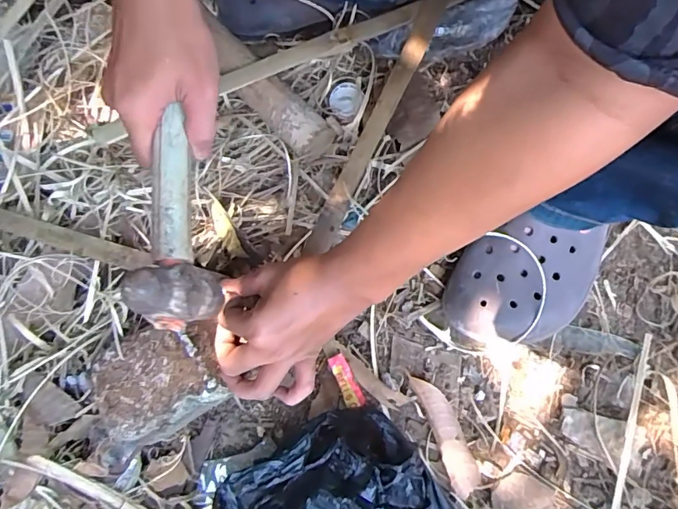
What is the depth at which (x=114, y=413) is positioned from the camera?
391 mm

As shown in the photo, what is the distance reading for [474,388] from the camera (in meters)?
0.441

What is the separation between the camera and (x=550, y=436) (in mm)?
420

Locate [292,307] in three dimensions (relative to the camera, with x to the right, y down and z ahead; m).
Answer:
(-0.035, 0.040, 0.351)

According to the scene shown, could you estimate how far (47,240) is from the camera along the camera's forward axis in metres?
0.453

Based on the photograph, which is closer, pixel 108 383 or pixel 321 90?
pixel 108 383

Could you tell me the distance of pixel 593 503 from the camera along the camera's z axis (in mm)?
404

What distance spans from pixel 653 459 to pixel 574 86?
35.5 centimetres

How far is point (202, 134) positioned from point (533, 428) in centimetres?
37.6

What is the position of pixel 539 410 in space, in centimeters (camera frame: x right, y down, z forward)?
(18.4, 14.3, 42.8)

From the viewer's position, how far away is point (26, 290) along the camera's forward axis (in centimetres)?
46.1

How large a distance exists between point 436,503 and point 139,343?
284 millimetres

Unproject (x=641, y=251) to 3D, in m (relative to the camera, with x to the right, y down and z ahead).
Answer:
(0.297, -0.003, 0.460)

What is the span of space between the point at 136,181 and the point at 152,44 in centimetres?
22.4

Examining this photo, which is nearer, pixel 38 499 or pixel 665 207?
pixel 665 207

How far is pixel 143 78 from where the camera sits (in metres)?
0.293

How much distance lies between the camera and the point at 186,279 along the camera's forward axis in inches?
11.18

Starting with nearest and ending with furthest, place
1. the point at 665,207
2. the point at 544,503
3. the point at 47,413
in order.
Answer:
the point at 665,207 < the point at 544,503 < the point at 47,413

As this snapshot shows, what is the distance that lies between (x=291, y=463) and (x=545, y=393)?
0.239 m

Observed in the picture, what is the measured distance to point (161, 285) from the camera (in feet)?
0.862

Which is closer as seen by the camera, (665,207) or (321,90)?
(665,207)

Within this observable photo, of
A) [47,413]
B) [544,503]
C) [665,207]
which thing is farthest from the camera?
[47,413]

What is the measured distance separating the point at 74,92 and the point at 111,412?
1.154 ft
